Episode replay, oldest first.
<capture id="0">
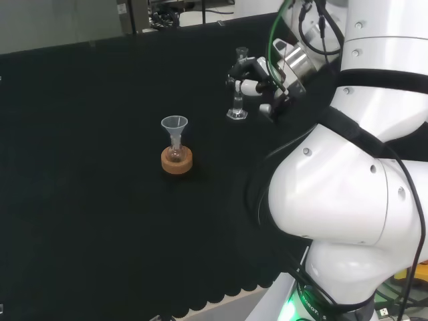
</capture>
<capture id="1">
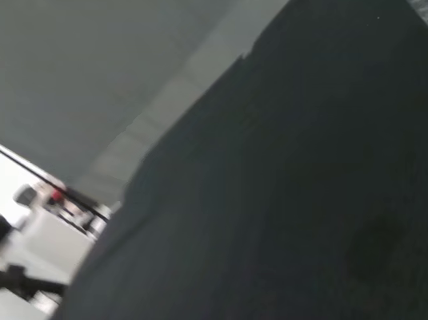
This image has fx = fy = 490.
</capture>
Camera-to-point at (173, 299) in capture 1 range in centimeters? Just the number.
36.2
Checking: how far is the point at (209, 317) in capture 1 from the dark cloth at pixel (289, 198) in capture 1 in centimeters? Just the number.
8.8
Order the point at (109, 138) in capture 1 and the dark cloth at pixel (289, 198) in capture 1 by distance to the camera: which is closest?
dark cloth at pixel (289, 198) in capture 1
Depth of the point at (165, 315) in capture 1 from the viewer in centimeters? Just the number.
35.7
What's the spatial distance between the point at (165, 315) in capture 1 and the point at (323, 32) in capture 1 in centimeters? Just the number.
30.9
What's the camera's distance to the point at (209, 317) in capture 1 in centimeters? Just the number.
29.9
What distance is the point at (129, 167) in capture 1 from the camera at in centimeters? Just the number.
224.9
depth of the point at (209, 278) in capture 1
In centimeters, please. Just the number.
33.3
